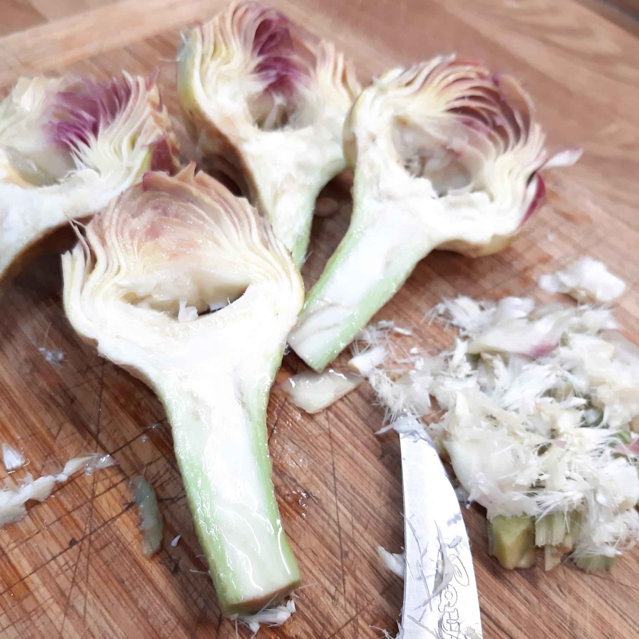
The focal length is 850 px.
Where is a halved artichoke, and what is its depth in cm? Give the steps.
Position in the image: (199, 353)
Opposite edges: (151, 174), (263, 606)
Size in pixels = √((263 - 151)² + (606 - 174)²) = 446 px
Actual size ≈ 12.4 cm
Depth = focal length × actual size / size in pixels = 850 × 12.4 / 446 = 23.6 cm
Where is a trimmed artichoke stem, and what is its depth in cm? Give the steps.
Position in the image: (232, 491)
Opposite edges: (205, 380), (260, 608)
Size in pixels = √((260 - 205)² + (608 - 380)²) = 235 px
Actual size ≈ 6.1 cm
Depth = focal length × actual size / size in pixels = 850 × 6.1 / 235 = 22.1 cm
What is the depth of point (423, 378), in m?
0.260
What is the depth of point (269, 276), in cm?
24.7
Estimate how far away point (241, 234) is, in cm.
25.1
